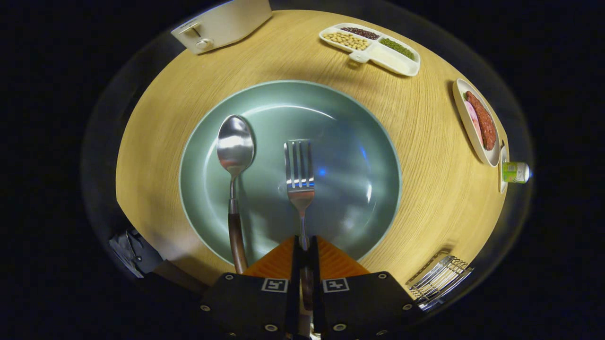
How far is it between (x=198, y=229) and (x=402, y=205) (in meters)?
0.237

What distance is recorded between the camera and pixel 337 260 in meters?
0.095

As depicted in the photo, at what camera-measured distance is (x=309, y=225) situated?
155 millimetres

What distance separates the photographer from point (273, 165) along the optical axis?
0.155 m

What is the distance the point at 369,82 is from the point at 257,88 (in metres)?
0.142

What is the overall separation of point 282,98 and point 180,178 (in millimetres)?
143

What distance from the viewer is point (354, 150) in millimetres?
149

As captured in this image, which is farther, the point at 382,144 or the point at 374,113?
the point at 374,113

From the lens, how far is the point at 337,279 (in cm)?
6.5

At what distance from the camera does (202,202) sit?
0.468 ft

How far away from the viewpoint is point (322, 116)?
0.482 ft

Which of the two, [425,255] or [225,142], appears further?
[425,255]

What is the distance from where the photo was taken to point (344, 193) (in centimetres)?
15.3

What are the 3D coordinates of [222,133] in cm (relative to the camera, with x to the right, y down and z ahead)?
(-8.8, -5.1, 13.9)

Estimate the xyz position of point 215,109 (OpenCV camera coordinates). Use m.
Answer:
(-0.092, -0.077, 0.123)

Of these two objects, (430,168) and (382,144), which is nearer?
(382,144)

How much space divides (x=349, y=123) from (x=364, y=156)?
4.1 cm

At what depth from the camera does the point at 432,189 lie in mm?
159

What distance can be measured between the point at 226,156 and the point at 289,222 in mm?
103

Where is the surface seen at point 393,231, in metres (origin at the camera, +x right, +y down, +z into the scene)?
(0.112, 0.082, 0.165)

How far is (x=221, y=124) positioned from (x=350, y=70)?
0.181 metres
